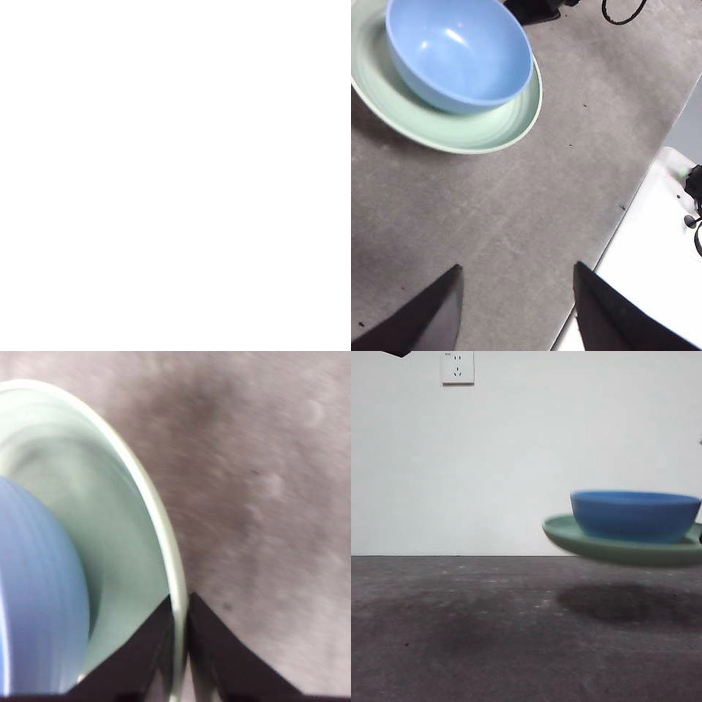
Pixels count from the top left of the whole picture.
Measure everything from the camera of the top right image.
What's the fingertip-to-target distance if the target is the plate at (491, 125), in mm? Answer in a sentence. The gap is 321 mm.
